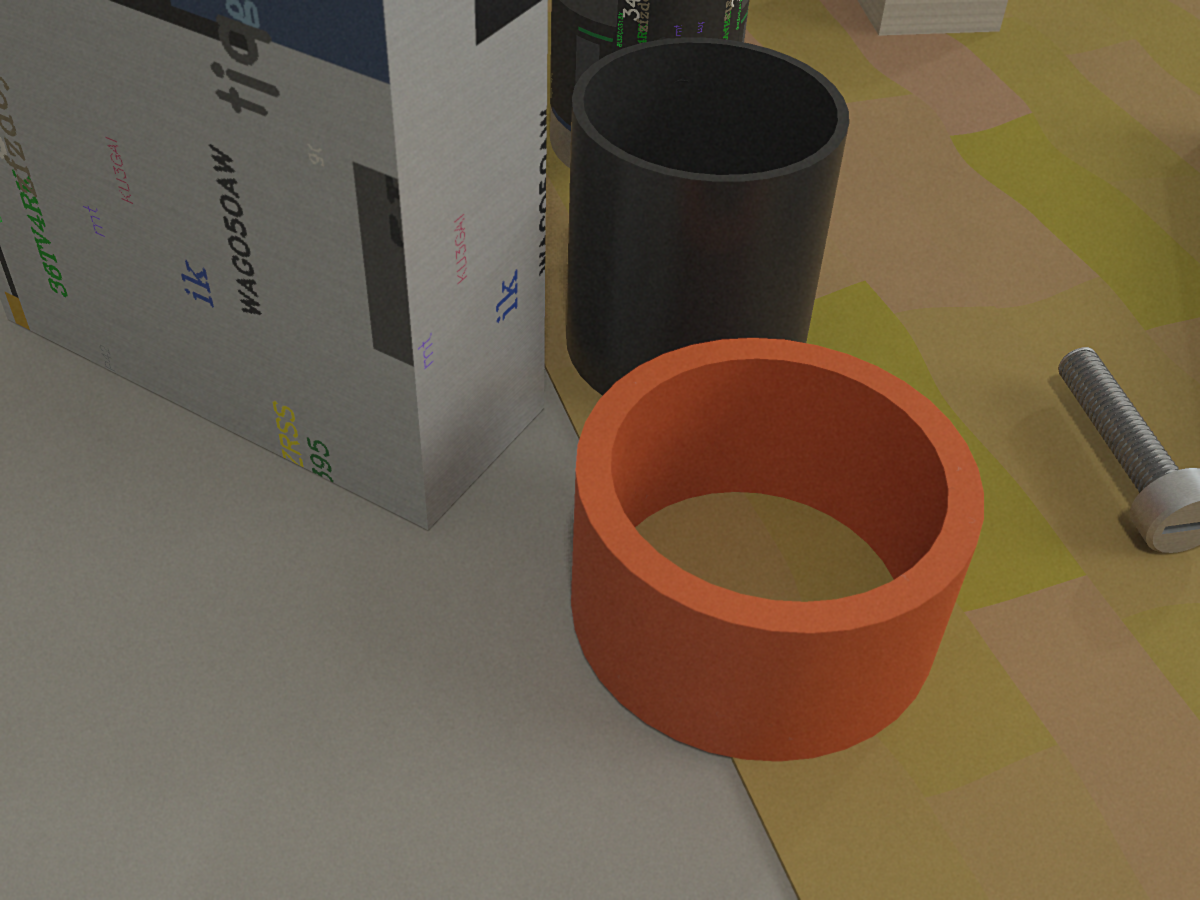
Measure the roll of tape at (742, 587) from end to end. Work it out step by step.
Actual size ≈ 10.2 cm
Edges: (685, 742), (830, 349)
Apparent size = √((830 - 685)² + (742 - 349)²) = 419 px
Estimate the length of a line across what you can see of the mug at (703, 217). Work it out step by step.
Actual size ≈ 6.9 cm
Edges: (569, 214), (829, 221)
Apparent size = √((829 - 569)² + (221 - 214)²) = 260 px
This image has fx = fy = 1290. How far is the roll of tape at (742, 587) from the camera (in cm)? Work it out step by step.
Depth = focal length · actual size / apparent size = 1290 · 10.2 / 419 = 31.4 cm
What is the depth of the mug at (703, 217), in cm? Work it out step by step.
Depth = focal length · actual size / apparent size = 1290 · 6.9 / 260 = 34.2 cm
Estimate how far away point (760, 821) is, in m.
0.285
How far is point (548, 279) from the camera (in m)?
0.417
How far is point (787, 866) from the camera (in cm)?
27.6
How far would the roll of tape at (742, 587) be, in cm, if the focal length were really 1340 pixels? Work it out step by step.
Depth = focal length · actual size / apparent size = 1340 · 10.2 / 419 = 32.6 cm
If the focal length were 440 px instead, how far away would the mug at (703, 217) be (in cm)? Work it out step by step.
Depth = focal length · actual size / apparent size = 440 · 6.9 / 260 = 11.7 cm
